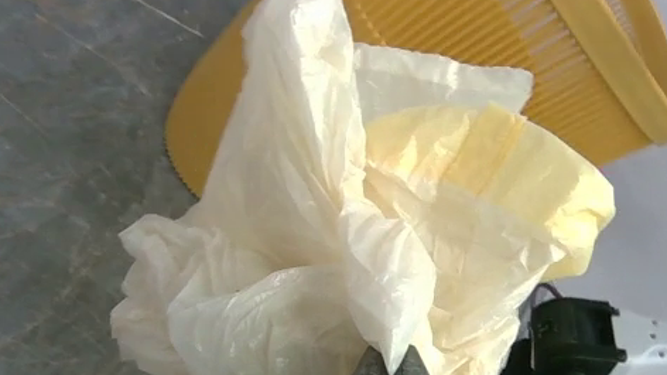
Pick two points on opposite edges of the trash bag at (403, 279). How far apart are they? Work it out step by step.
Actual span ≈ 9.5 cm
Edge pixels: (213, 165), (509, 343)
Span in the image = √((509 - 213)² + (343 - 165)²) = 345 px
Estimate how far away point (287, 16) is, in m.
0.14
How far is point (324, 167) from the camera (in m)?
0.15
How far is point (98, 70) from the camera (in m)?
0.42
